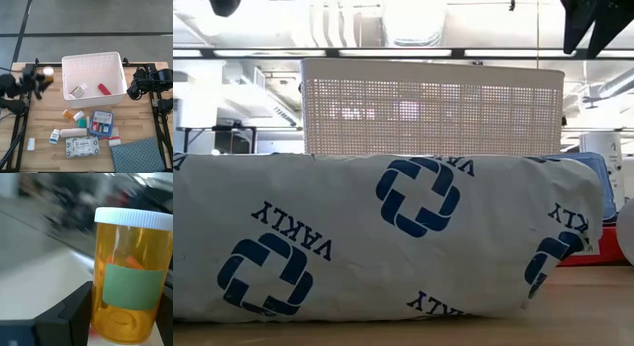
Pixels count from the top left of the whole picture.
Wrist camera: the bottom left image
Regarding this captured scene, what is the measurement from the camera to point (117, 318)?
0.07 meters

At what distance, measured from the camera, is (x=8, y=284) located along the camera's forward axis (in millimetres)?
348

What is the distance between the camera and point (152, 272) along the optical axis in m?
0.07

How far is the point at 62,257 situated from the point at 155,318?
1.476 ft

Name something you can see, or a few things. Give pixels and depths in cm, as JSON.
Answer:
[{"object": "orange vial", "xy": [132, 283], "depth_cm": 6.9}]

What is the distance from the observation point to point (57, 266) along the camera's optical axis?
509 millimetres

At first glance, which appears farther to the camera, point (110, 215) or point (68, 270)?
point (68, 270)

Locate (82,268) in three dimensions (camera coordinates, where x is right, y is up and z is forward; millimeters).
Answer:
(-11, -34, 572)

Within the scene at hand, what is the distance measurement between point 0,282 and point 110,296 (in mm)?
312

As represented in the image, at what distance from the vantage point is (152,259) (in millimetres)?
68

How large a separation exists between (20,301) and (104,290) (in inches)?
14.61

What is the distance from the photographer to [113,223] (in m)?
0.07

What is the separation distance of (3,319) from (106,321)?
1.152 feet

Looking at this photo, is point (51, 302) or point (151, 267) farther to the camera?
point (51, 302)

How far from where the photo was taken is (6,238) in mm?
2959

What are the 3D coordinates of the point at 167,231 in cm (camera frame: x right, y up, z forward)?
(3.6, 1.2, 6.6)

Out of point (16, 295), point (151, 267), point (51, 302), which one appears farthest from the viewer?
point (51, 302)

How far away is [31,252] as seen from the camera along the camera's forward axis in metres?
2.73
